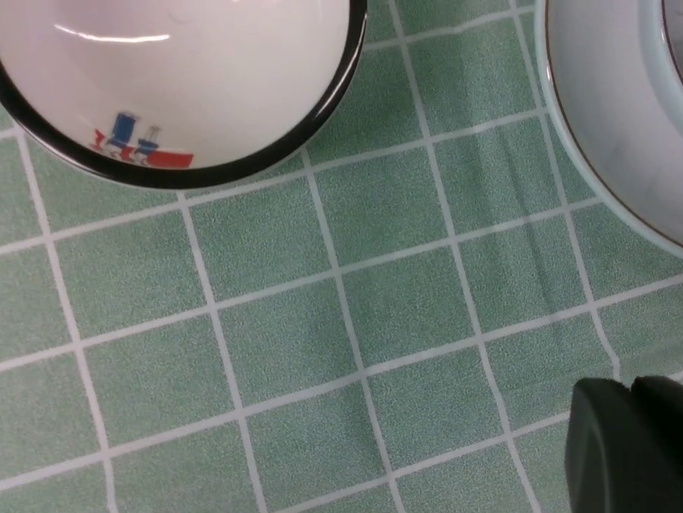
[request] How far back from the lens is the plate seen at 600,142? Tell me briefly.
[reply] It's about 23.7cm away.
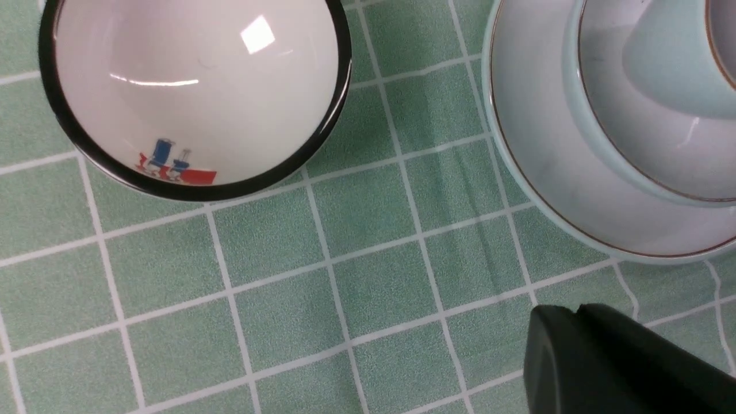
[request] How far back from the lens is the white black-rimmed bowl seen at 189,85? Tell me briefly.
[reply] It's about 22.3cm away.
